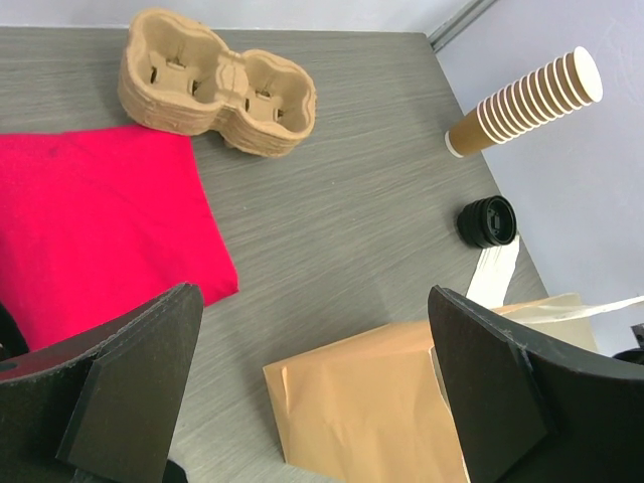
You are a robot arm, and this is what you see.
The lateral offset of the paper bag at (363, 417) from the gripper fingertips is 3.6 centimeters to the right.
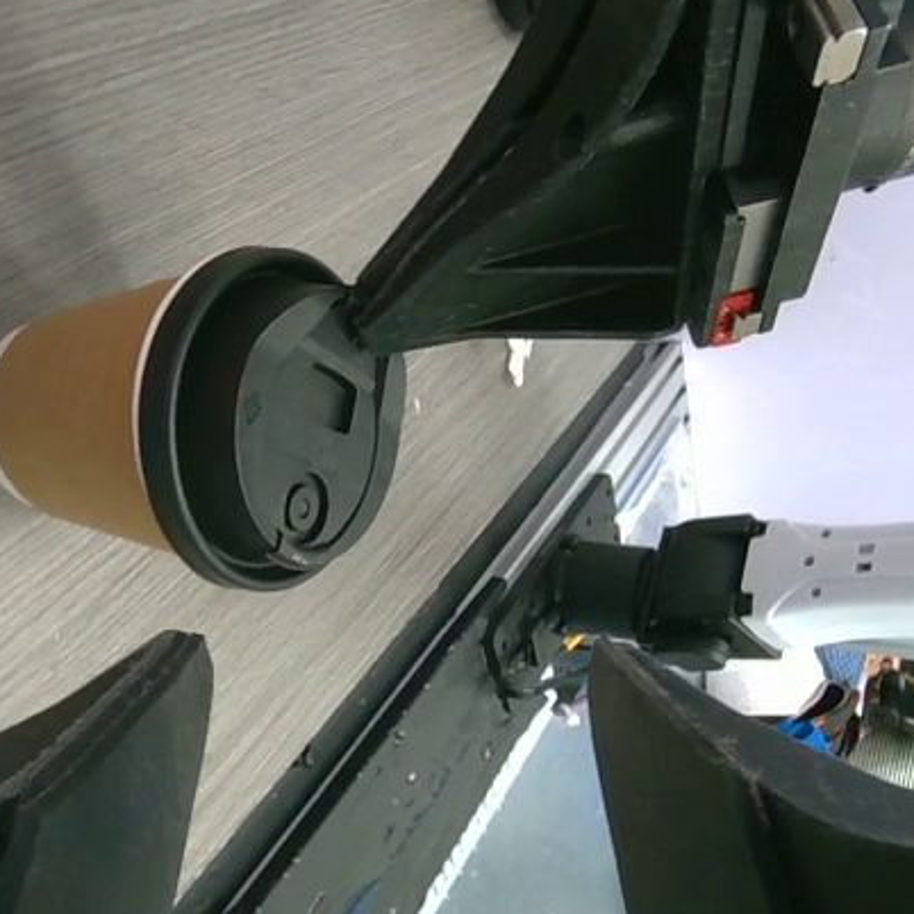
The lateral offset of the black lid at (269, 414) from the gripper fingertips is 3.0 centimeters to the left.
